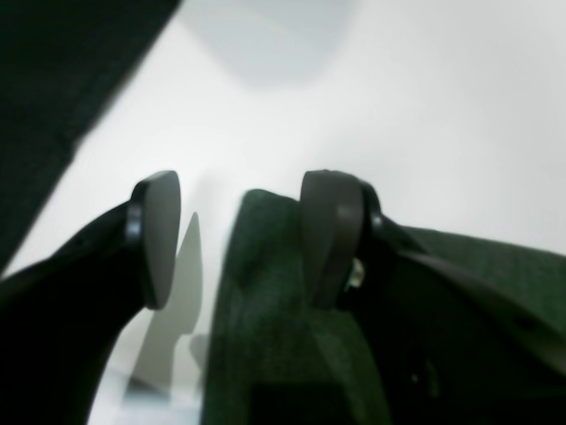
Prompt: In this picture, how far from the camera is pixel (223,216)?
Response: About 5.4 inches.

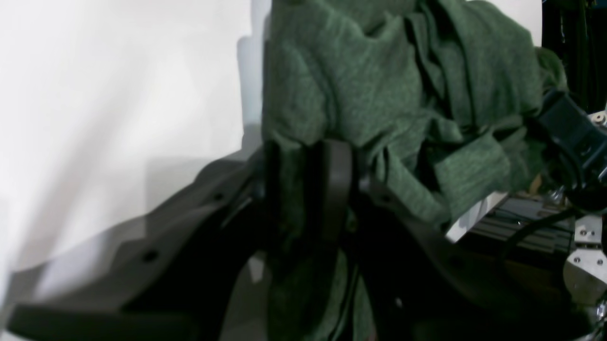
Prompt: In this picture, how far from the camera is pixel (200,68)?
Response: About 4.0 inches.

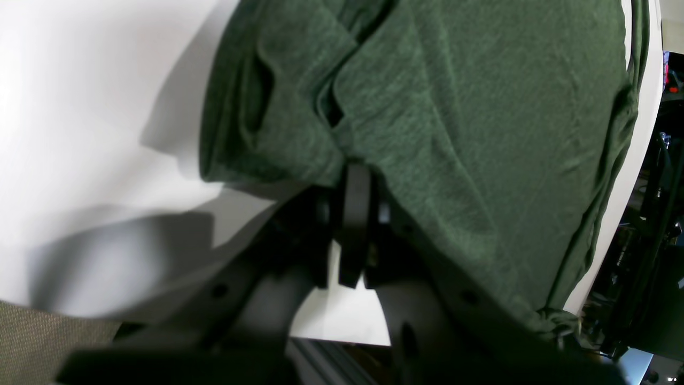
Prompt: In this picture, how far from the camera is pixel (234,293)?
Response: About 2.4 inches.

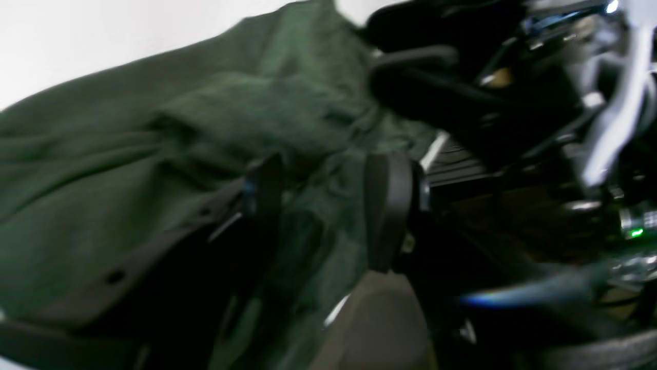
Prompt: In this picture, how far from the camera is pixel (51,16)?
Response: About 5.1 inches.

